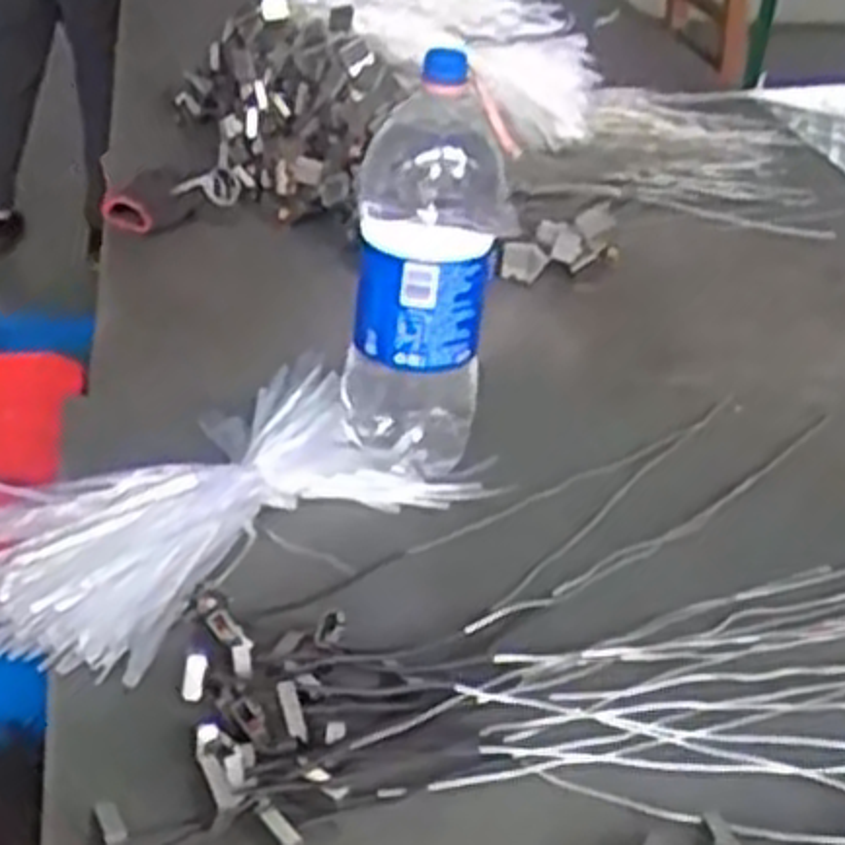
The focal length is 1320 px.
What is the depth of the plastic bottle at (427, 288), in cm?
99.7
